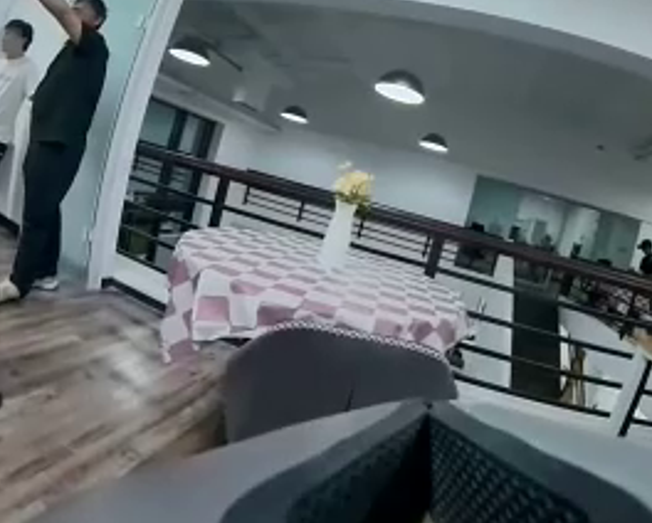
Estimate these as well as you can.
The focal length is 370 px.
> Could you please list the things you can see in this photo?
There is a table with a checkered tablecloth, a white vase of yellow flowers, a dark chair, a railing, ceiling lamps, a wood-look floor and two people.
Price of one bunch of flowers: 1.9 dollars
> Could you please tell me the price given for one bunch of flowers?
The price given is 1.9 dollars.
> From where the camera stands, is the surface at column 485, row 213 or the surface at column 275, row 371 closer? Tell me briefly.
Looks like the surface at column 275, row 371.
> How far is the surface at column 497, row 220 from me, looking through this camera in metres? Answer in a sentence.
The surface at column 497, row 220 sits about 5.73 m away.
> What is the distance between the camera and the chair at column 337, row 371 in metres? Answer in a sentence.
It's roughly 0.58 m from the lens.
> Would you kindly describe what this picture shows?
The picture shows a tilted view of an indoor upper level, where a cloth-covered table with a flower vase stands beside a dark railing and people stand off to the left.
